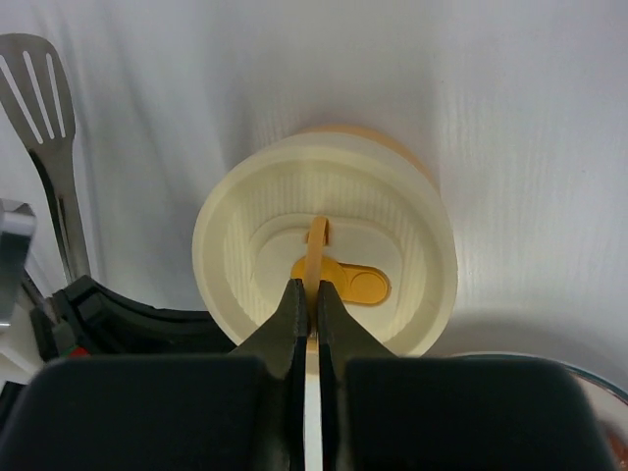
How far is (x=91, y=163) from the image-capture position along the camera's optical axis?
0.24 meters

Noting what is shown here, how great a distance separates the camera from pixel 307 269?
0.14 m

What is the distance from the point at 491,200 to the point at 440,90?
0.06m

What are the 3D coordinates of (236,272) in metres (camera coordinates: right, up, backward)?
(-0.037, -0.015, -0.175)

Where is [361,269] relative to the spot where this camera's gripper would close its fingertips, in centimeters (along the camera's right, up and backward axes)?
(1.9, 0.7, -0.7)

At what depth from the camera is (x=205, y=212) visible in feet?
0.53

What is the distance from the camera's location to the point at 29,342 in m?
0.16

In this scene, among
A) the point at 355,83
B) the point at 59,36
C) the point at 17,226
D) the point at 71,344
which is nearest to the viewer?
the point at 17,226

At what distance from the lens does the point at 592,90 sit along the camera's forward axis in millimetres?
172

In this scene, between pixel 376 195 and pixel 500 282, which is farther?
pixel 500 282

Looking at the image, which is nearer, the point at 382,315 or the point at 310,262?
the point at 310,262

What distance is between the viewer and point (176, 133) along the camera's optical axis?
0.726ft

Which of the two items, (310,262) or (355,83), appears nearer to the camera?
(310,262)

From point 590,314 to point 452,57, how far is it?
0.16 metres

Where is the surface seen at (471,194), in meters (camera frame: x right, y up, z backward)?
(0.081, 0.024, -0.202)

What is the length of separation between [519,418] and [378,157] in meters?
0.12

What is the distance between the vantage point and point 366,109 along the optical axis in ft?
0.64

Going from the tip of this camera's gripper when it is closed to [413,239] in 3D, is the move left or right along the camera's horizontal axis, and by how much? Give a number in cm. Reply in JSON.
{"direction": "right", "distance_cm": 3.9}

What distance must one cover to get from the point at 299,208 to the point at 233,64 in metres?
0.10

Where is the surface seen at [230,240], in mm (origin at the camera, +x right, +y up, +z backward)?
(-39, -1, -169)

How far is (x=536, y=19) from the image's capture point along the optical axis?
16.5 cm

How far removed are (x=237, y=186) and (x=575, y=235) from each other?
0.570 feet

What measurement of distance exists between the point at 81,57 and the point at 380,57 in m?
0.17

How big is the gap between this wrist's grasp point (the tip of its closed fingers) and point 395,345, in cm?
5.0

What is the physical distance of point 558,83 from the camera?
6.81 inches

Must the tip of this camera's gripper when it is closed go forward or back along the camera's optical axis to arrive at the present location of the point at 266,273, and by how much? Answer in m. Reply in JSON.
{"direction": "forward", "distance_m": 0.019}

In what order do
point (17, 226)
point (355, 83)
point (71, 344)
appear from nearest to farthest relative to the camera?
point (17, 226) → point (71, 344) → point (355, 83)
